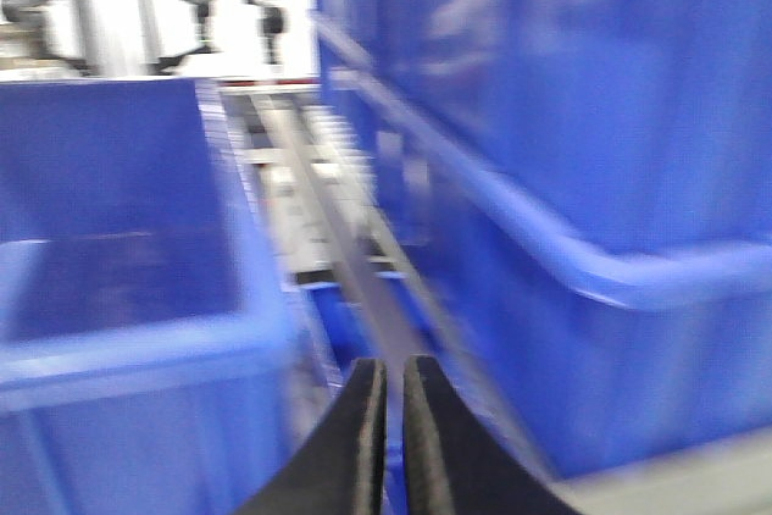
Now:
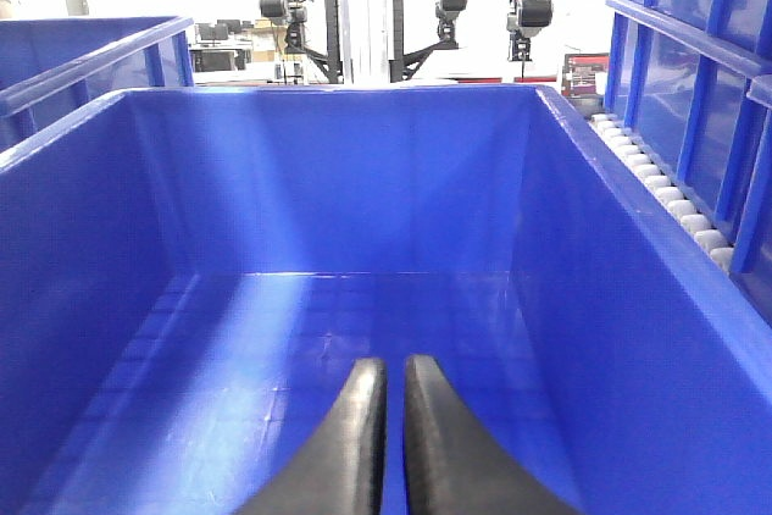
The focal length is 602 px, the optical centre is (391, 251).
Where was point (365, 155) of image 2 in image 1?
[75, 137]
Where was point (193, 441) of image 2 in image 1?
out of view
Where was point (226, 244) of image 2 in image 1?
out of view
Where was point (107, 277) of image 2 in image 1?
out of view
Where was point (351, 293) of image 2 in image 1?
[79, 252]
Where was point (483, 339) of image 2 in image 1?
[187, 269]
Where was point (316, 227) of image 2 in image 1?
[40, 201]
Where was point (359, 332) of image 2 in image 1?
[83, 277]
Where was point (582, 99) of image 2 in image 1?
[300, 94]
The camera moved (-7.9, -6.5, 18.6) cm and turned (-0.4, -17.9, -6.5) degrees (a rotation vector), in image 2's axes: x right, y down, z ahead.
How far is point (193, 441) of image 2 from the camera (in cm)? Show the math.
Same point in image 1: out of view, so can't triangulate
Depth ≈ 37.5 cm
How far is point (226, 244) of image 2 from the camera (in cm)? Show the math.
Same point in image 1: out of view, so can't triangulate
Depth ≈ 53.9 cm
